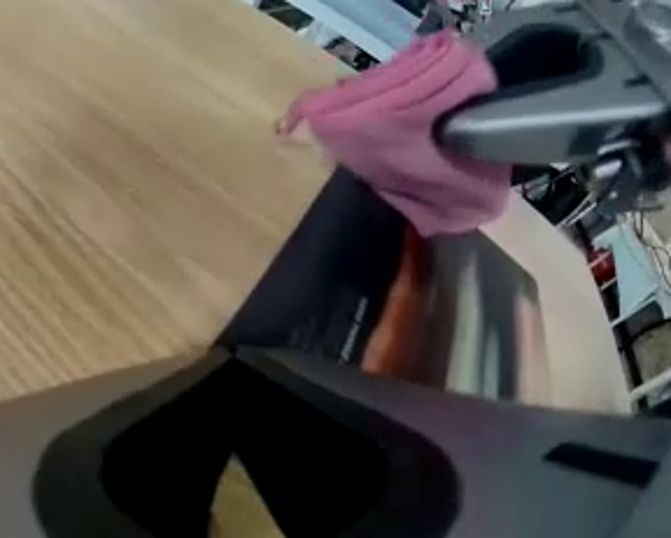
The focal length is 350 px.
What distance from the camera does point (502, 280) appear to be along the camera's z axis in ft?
0.901

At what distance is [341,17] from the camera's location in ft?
2.319

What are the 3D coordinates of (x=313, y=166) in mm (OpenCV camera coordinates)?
(-12, -62, 211)

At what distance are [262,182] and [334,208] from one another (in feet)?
0.148

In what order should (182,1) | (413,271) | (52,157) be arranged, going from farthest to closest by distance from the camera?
(182,1)
(413,271)
(52,157)

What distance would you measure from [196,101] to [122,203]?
9.6 centimetres

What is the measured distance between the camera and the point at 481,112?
0.145m

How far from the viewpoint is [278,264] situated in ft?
0.503

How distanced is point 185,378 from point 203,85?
18.3 cm

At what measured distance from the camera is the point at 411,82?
131 mm

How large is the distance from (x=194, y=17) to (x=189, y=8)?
0.073ft

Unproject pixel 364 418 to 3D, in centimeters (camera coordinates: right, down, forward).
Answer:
(0.7, 3.0, 7.5)

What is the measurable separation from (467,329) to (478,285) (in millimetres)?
48

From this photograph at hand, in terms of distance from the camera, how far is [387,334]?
17.3 centimetres

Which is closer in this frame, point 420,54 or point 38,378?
point 38,378

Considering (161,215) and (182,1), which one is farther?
(182,1)

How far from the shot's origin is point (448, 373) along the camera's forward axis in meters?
0.184

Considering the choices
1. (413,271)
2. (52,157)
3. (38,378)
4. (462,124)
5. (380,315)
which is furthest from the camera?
(413,271)

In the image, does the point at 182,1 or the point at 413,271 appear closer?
the point at 413,271

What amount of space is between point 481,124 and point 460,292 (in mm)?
113

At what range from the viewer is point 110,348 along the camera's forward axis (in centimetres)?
9.5

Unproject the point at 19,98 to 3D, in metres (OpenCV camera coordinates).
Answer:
(-0.141, -0.072, 0.103)

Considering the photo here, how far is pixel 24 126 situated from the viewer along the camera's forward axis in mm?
100
